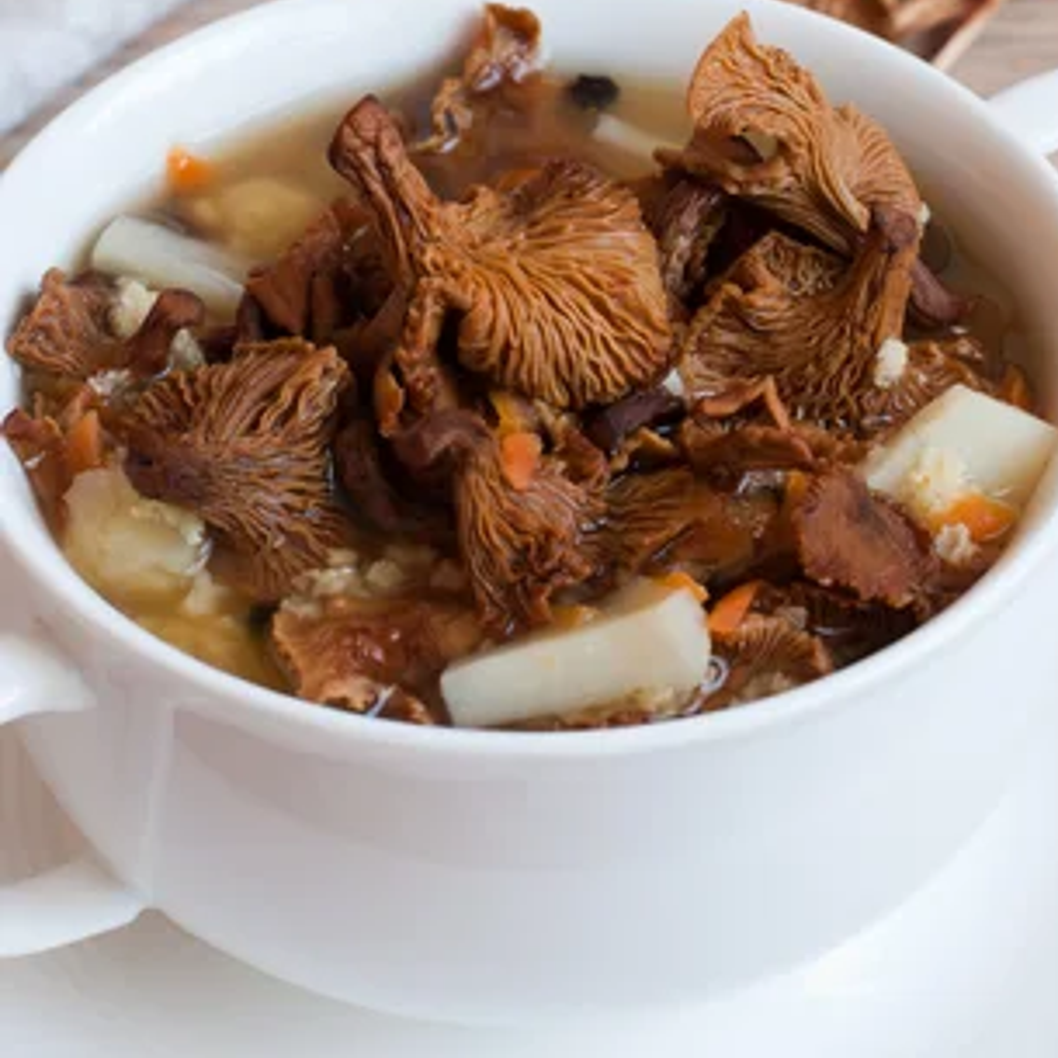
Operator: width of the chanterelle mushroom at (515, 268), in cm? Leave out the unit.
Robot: 3
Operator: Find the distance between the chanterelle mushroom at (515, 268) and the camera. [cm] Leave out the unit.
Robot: 43
